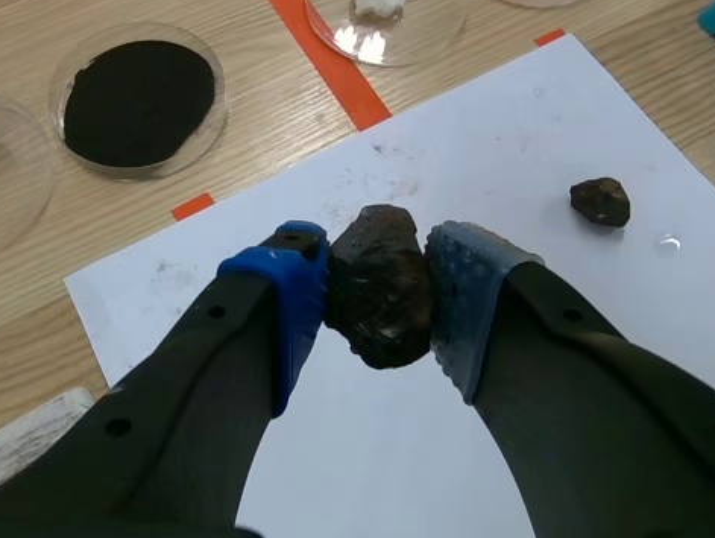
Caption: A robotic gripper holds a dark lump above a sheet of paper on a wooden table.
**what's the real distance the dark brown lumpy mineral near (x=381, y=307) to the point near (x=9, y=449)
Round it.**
approximately 7 inches

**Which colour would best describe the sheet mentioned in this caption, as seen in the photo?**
White

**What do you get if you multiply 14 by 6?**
Eighty-four

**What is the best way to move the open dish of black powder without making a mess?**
Keep it level and move slowly

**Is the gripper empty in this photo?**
No, it is holding a dark, lumpy rock between its fingers.

